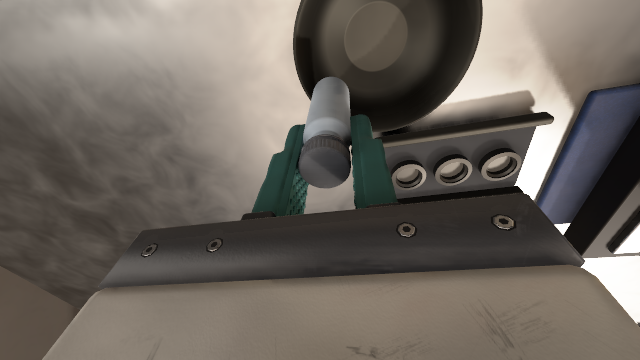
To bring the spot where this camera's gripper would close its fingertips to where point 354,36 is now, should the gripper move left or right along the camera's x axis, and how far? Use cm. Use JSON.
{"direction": "right", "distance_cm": 2.1}

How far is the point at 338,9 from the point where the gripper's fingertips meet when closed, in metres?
0.103

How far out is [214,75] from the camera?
0.757 feet

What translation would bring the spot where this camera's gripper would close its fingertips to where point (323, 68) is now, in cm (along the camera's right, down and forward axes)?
(-0.4, -6.4, 5.3)

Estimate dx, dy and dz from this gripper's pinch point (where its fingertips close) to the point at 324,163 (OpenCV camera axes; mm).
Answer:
(-4, 20, -41)

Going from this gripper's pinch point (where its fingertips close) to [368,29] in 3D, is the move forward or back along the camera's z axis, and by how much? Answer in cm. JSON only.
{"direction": "forward", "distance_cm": 4.4}

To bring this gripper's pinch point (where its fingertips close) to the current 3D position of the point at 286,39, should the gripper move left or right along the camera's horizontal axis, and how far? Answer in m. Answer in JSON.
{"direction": "left", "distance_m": 0.035}

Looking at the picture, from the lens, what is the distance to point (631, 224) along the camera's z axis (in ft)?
0.832

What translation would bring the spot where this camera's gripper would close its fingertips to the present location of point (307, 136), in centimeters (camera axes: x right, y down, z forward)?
(-1.3, 0.5, -2.3)

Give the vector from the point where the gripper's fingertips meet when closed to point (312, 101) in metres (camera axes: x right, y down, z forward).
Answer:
(-0.011, -0.020, 0.001)

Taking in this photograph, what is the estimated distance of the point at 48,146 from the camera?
0.972 ft

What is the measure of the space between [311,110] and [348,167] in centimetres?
4.8

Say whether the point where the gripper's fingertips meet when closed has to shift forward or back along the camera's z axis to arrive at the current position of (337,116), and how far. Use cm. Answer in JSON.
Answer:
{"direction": "back", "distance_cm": 2.4}

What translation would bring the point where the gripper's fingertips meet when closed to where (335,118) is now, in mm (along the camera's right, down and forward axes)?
(1, -3, -26)

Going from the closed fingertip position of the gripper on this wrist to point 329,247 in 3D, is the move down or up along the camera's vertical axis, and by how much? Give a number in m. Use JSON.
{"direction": "down", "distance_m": 0.044}

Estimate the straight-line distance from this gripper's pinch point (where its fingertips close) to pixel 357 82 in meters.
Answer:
0.090

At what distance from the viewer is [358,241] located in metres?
0.059

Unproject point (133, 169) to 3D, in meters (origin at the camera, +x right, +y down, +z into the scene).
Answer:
(-0.235, -0.013, 0.311)

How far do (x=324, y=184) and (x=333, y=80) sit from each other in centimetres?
8.3

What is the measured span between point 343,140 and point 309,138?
17 mm
